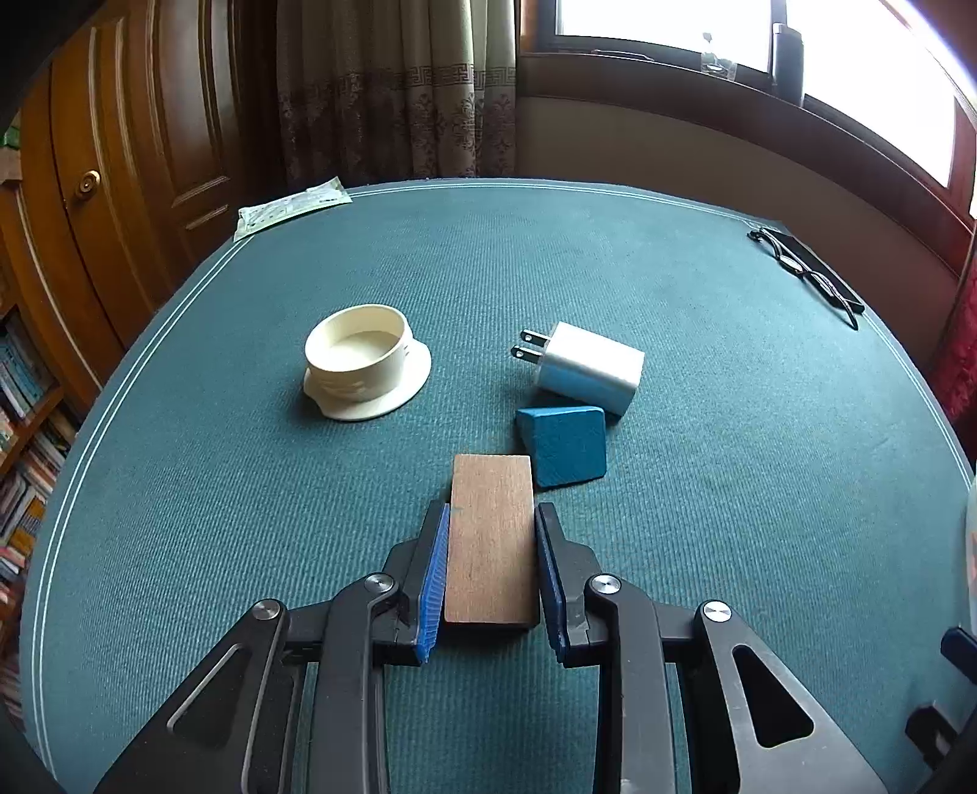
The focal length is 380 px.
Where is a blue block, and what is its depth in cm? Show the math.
Position in the image: (565, 439)
Endpoints: (560, 407), (563, 484)
Size in pixels = √((563 - 560)² + (484 - 407)²) = 77 px
Physical size ≈ 2.9 cm
Depth = focal length · physical size / size in pixels = 380 · 2.9 / 77 = 14.3 cm
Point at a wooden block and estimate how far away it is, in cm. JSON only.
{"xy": [493, 535], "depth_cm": 11.2}
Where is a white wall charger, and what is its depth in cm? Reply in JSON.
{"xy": [581, 365], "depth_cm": 15.2}
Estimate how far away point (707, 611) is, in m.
0.064
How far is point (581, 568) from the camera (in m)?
0.085
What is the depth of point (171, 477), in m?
0.136
